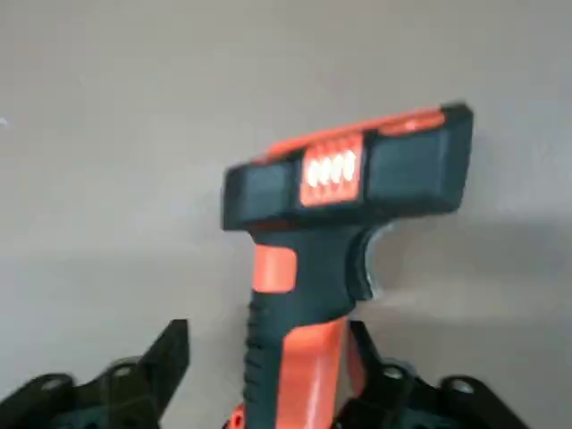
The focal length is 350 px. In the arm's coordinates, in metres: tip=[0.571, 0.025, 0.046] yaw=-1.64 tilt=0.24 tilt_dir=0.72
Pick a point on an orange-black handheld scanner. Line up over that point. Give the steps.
Orange-black handheld scanner: pixel (344, 206)
Spot straight below the gripper: (269, 331)
Offset right in the picture ≈ 0.035 m
Offset up in the picture ≈ 0.053 m
Picture right, in the arm's axes = (cos(yaw), sin(yaw)) = (cos(-1.64), sin(-1.64)) = (-0.069, -0.998)
Picture up, in the arm's axes = (-sin(yaw), cos(yaw)) = (0.998, -0.069)
Move = offset right × picture right + offset up × picture up = 0.035 × (-0.069, -0.998) + 0.053 × (0.998, -0.069) = (0.050, -0.039) m
Goal = tip + move = (0.571, 0.025) + (0.050, -0.039) = (0.621, -0.014) m
Length of the move = √(0.050² + (-0.039)²) = 0.063 m
Lined up to begin with (within 0.02 m)? 0.063 ≥ 0.02, so no
